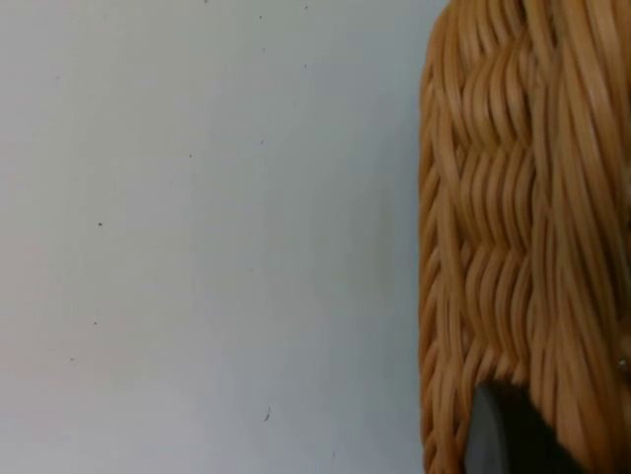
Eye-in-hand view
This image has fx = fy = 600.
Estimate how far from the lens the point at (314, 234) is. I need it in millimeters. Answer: 264 millimeters.
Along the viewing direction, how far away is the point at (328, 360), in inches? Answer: 10.8 inches.
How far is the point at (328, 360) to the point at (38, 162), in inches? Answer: 5.7 inches.
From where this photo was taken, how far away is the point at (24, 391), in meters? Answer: 0.194 meters.
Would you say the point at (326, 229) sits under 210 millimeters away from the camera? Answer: No.
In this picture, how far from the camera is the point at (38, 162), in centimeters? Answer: 19.5 centimeters.
